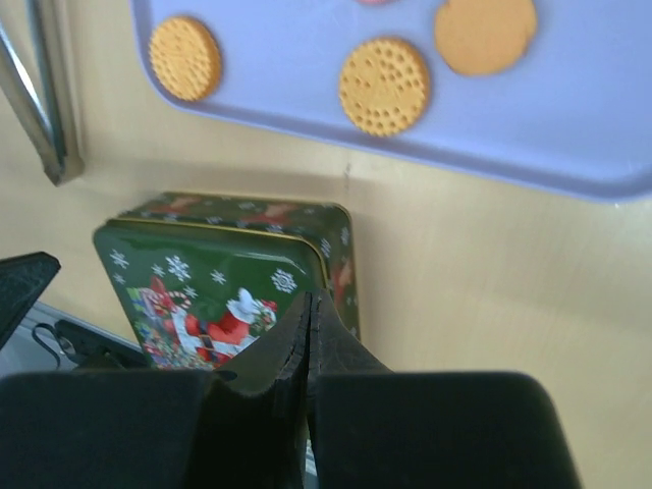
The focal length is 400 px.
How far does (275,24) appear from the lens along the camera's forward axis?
219 mm

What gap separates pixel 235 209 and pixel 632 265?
0.230 m

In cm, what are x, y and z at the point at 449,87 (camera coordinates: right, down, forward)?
(6.1, -8.1, 20.1)

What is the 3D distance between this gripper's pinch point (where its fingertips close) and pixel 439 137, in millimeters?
121

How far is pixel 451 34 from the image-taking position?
0.579ft

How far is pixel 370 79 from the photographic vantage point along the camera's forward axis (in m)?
0.203

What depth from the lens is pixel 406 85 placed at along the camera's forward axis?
0.198 metres

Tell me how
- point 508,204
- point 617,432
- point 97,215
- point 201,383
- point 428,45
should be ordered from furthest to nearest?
point 97,215, point 617,432, point 508,204, point 428,45, point 201,383

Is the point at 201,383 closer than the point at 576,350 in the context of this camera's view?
Yes

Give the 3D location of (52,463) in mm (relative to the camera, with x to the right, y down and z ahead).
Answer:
(-20, 16, 30)

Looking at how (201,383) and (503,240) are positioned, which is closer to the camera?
(201,383)

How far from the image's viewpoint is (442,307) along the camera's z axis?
0.269 meters

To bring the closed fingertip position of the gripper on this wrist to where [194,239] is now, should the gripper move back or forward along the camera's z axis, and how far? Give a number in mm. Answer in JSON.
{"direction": "forward", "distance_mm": 87}

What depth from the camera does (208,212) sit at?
0.854ft

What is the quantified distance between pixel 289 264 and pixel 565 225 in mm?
150

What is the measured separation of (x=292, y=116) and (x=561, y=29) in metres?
0.141

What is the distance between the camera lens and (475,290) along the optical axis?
0.254 metres

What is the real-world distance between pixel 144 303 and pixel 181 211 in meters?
0.075

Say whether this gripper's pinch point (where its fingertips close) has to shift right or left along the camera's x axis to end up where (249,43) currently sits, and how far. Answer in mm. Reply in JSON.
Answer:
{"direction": "left", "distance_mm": 40}

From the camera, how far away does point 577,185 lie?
19.8cm

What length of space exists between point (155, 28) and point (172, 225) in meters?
0.123

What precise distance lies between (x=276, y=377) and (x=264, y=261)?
0.152 meters

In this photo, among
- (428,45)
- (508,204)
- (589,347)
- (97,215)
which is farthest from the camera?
(97,215)

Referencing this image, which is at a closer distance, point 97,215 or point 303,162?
point 303,162

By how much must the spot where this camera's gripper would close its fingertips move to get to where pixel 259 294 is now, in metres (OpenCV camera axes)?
(-0.035, 0.009, 0.087)

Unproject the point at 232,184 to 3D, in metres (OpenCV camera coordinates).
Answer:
(-0.067, -0.044, 0.286)

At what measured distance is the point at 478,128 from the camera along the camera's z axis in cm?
20.5
